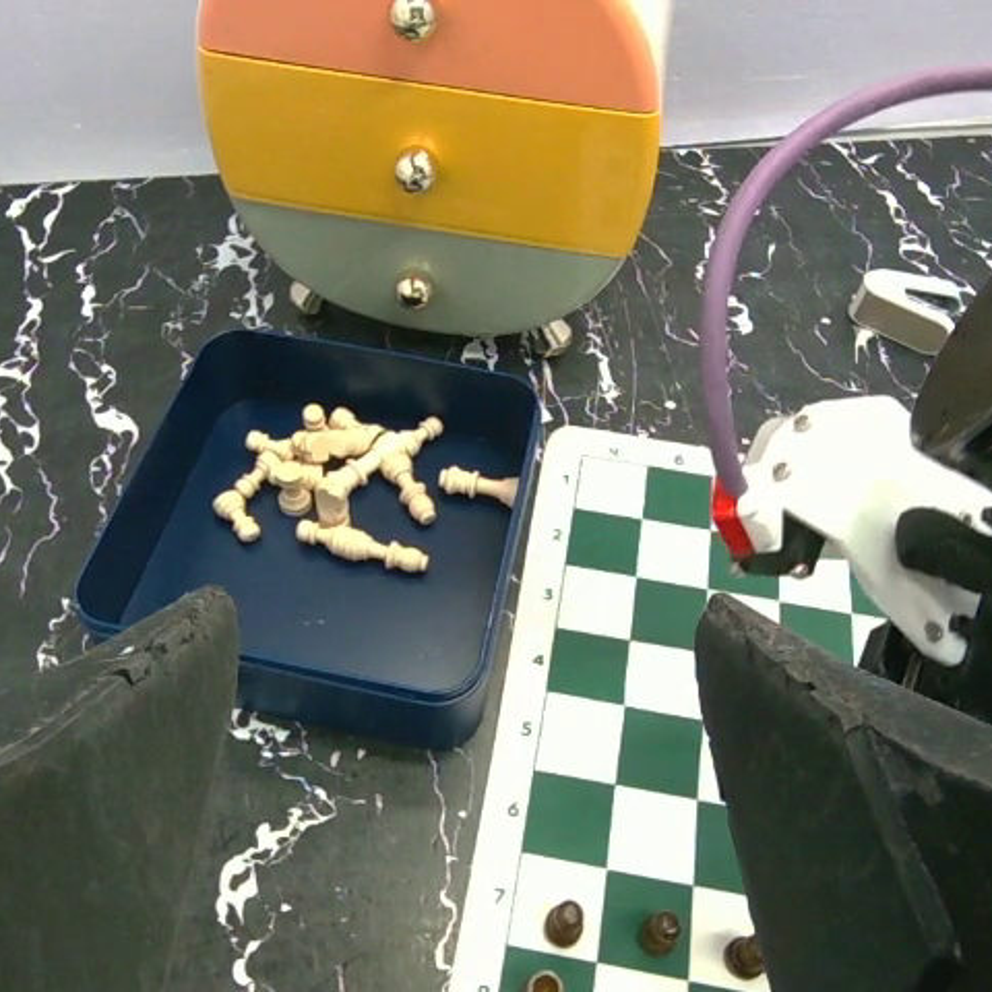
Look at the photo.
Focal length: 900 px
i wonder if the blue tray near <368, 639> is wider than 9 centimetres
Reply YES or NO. YES
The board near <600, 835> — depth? 38.6 centimetres
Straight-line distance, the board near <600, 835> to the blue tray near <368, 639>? 14.0 centimetres
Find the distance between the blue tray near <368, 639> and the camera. 43.5 centimetres
